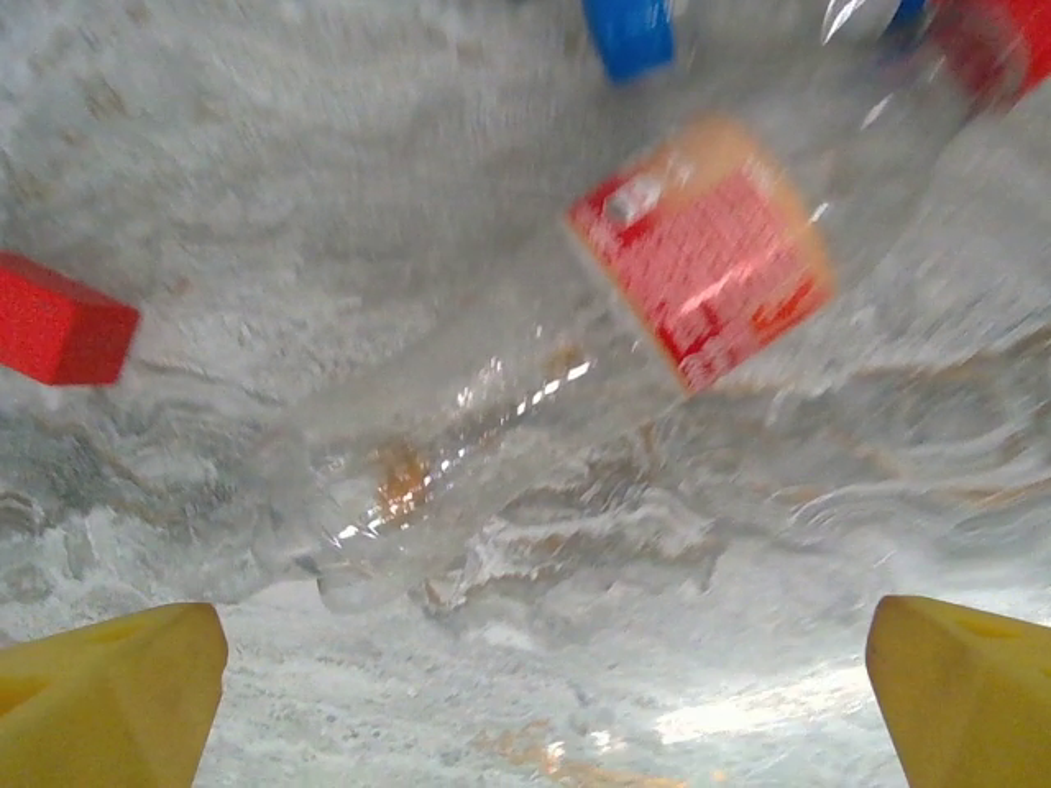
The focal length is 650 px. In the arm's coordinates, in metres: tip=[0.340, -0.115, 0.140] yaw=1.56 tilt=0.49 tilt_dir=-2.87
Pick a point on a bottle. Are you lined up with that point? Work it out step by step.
Bottle: at (706, 247)
Spot straight below the gripper: (595, 508)
Gap right in the image ≈ 0.029 m
Gap up in the image ≈ 0.069 m
Image right, in the arm's axes = (cos(yaw), sin(yaw)) = (cos(1.56), sin(1.56)) = (0.011, 1.000)
Image up, in the arm's axes = (-sin(yaw), cos(yaw)) = (-1.000, 0.011)
Move = gap right · image right + gap up · image up = 0.029 · (0.011, 1.000) + 0.069 · (-1.000, 0.011) = (-0.069, 0.030) m
Goal = tip + move = (0.340, -0.115) + (-0.069, 0.030) = (0.271, -0.085) m
Length of the move = √((-0.069)² + 0.030²) = 0.075 m
Lined up (within 0.02 m)? 0.075 ≥ 0.02, so no
